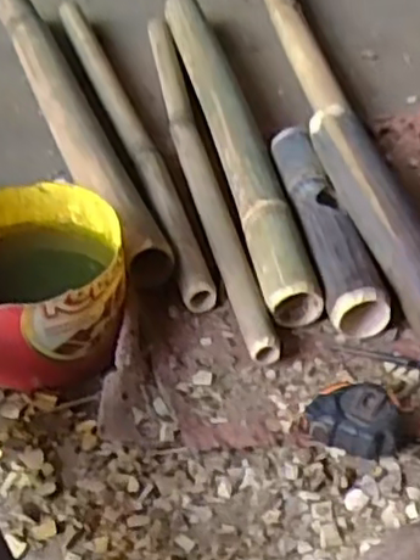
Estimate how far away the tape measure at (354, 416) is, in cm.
62.3
